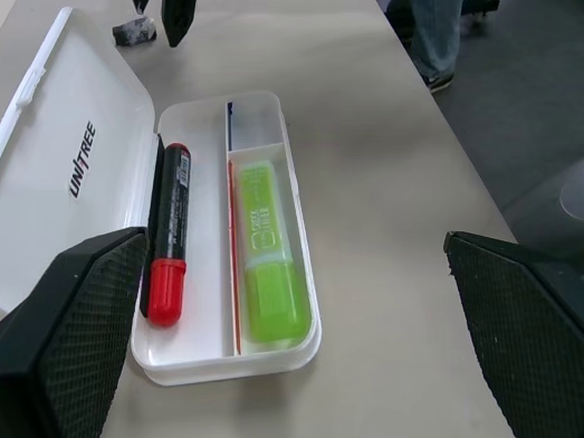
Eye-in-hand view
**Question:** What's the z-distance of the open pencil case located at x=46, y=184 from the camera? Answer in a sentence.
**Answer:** The depth is 6.6 inches.

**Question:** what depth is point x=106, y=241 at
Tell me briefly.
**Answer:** 3.4 inches, roughly.

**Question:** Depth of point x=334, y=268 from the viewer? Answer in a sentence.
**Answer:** I'd say 8.5 inches.

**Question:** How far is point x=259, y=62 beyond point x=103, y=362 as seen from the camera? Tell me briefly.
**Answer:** Close to 10.7 inches.

